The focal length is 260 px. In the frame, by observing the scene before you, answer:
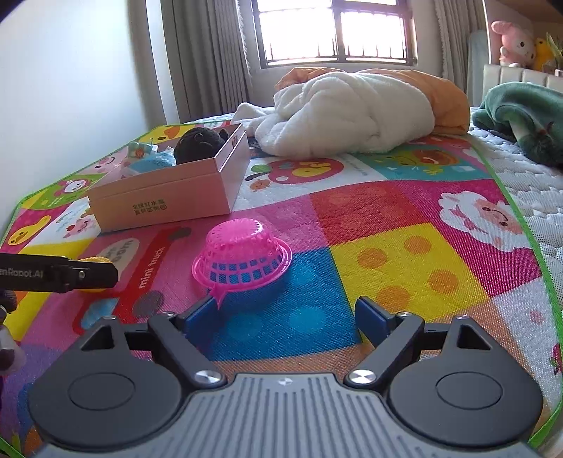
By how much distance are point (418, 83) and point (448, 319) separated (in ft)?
1.831

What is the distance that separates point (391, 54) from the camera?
5.932ft

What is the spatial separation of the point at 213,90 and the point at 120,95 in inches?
39.40

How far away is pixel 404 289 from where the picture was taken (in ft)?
0.526

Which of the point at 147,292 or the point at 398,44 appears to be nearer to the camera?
the point at 147,292

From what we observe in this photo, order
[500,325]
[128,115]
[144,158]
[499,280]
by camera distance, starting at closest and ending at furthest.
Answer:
[500,325], [499,280], [144,158], [128,115]

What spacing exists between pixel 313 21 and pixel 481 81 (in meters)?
1.520

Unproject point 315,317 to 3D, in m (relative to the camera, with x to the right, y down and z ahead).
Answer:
(0.019, 0.050, 0.158)

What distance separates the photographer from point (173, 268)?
21.1 centimetres

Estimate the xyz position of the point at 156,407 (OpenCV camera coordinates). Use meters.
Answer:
(-0.027, 0.036, 0.042)

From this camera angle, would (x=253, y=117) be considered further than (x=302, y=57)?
No

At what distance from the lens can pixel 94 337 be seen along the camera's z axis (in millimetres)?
65

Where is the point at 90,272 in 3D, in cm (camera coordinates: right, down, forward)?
(-12.5, 2.2, 13.2)

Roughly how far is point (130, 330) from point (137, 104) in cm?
145.3

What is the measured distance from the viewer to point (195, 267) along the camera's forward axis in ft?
0.662

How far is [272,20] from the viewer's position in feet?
5.403

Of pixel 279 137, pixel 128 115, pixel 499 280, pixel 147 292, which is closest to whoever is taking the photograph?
pixel 499 280

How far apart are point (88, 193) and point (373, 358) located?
361mm

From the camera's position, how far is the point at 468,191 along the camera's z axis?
0.884ft

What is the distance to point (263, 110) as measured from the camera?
30.22 inches

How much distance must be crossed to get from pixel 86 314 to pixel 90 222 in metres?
0.237

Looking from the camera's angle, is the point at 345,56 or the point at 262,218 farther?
the point at 345,56

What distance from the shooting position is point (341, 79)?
0.401 meters
